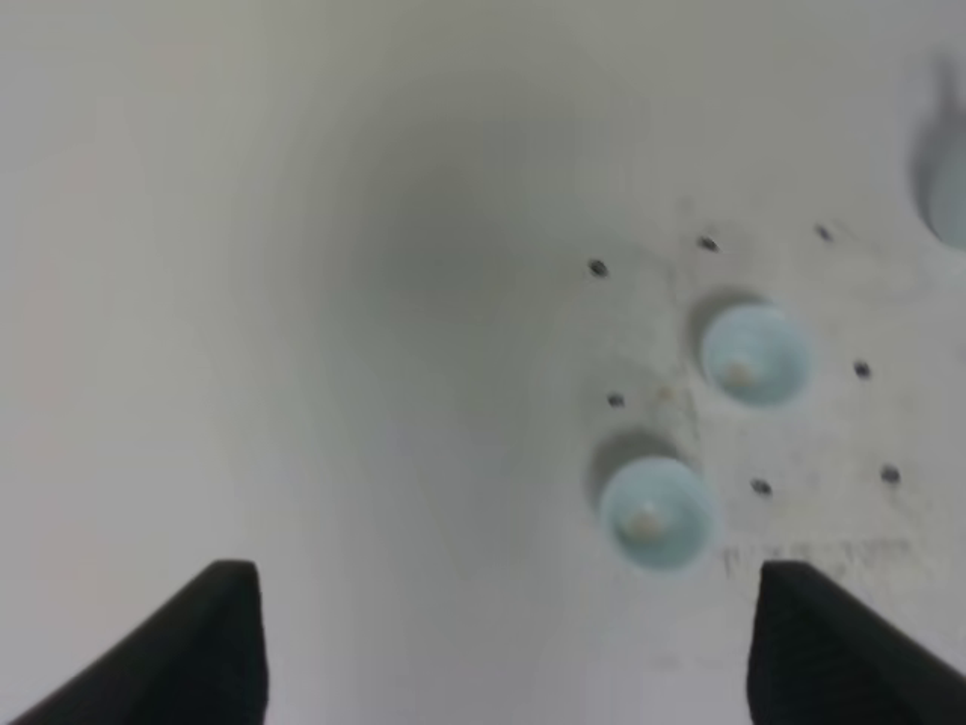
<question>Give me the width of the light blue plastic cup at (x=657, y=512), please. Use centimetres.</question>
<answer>5.8 cm</answer>
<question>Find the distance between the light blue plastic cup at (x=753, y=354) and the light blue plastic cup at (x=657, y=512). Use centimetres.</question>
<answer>9.9 cm</answer>
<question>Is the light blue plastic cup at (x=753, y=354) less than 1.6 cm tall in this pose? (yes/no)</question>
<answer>no</answer>
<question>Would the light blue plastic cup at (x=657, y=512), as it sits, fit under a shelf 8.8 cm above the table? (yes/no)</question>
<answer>yes</answer>
